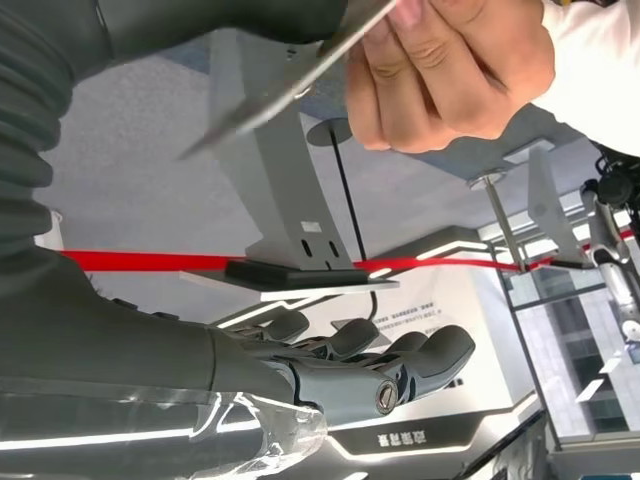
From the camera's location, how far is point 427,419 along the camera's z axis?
5.036 metres

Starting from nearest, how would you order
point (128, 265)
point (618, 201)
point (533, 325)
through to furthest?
point (128, 265)
point (618, 201)
point (533, 325)

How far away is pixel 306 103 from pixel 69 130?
1.045m

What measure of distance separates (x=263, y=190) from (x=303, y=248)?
7.05 inches

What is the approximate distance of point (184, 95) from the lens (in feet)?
5.995

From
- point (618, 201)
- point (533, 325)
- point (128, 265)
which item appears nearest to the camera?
point (128, 265)

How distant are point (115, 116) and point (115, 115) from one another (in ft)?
0.033

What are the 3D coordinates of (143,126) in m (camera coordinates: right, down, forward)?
(-0.784, -0.505, 1.952)

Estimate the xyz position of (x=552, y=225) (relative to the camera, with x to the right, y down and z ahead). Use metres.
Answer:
(1.741, -0.108, 3.136)

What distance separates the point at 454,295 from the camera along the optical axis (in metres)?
5.094

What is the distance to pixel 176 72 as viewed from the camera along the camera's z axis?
5.557 feet

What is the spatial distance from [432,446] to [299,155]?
4805mm

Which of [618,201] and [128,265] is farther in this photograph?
[618,201]

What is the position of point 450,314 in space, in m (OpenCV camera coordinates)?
(1.567, 0.894, 5.080)

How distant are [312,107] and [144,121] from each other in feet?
2.555

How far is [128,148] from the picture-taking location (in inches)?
82.19

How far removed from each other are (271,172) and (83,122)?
1.181 m

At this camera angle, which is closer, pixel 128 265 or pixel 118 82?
pixel 128 265

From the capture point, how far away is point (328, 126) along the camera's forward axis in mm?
2341

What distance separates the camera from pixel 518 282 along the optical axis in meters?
6.040

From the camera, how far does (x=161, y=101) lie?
1829 mm

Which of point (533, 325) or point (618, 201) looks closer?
point (618, 201)

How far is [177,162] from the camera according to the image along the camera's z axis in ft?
7.586
